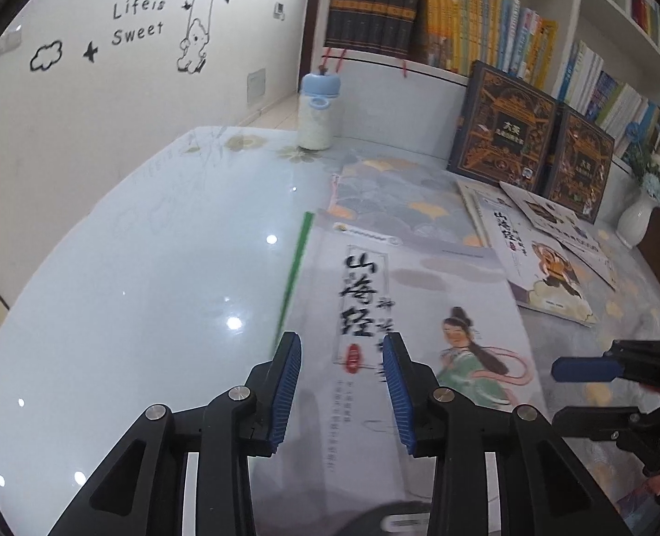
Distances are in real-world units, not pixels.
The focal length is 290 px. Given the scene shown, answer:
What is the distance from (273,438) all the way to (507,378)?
0.149m

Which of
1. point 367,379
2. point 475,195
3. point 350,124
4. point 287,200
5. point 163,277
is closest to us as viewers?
point 367,379

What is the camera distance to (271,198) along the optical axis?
0.357 m

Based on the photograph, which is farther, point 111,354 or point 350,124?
point 350,124

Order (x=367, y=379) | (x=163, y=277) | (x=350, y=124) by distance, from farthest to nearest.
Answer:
(x=350, y=124) > (x=163, y=277) > (x=367, y=379)

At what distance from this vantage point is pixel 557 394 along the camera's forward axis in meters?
0.180

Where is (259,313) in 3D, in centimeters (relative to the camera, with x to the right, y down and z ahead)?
(-5.9, 3.8, 23.0)

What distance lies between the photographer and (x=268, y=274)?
10.29 inches

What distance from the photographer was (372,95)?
1.557ft

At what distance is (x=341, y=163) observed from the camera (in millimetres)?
450

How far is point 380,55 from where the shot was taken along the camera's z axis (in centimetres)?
41.6

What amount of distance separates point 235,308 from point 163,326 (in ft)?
0.217

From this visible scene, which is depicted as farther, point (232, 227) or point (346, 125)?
point (346, 125)

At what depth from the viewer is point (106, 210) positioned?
0.314 metres

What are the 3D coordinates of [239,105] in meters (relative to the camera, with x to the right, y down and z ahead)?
(-0.878, -1.559, 2.316)

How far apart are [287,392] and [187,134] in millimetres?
628

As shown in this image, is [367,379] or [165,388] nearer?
[367,379]

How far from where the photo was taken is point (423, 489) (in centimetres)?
10.1

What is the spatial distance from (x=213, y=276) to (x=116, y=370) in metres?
0.128

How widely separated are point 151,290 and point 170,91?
1.795 m

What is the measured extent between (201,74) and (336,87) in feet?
6.151

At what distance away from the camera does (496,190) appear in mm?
461

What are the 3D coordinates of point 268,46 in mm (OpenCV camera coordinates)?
(-703, -2444, 2398)
